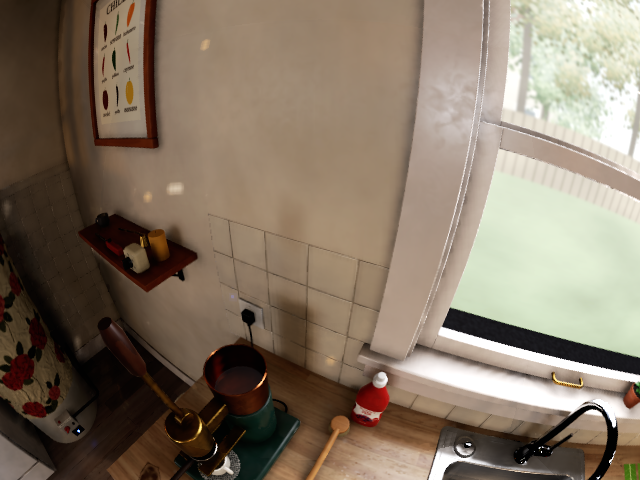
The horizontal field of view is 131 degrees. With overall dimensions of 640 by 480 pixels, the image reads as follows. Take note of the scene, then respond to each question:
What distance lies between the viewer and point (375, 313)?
57.2cm

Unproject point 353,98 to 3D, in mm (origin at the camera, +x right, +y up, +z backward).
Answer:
(53, 224, -405)

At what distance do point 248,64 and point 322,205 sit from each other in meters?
0.313

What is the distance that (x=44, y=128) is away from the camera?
957 mm

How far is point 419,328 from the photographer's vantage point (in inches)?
21.16

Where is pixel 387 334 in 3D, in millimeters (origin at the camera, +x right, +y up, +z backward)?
(143, -200, -561)

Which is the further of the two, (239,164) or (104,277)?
(104,277)

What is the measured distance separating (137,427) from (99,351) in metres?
0.793

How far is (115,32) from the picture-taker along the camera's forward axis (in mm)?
562

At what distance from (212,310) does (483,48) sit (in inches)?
39.25

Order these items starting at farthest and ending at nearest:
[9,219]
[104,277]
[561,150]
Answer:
[104,277]
[9,219]
[561,150]

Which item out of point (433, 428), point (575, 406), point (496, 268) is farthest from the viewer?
point (496, 268)

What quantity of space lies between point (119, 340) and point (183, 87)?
581 mm

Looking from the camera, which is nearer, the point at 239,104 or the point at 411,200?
the point at 411,200

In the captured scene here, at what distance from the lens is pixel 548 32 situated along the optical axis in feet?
3.513

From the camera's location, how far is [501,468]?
0.453 metres

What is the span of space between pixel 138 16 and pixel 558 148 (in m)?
1.041

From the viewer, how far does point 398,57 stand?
0.344 m

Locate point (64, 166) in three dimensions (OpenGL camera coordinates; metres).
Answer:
(-1.543, 0.444, -1.155)

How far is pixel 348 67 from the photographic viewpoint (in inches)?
15.11

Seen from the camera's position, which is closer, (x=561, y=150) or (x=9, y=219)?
(x=561, y=150)

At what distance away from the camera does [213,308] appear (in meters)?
0.885

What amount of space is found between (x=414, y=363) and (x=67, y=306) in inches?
82.88
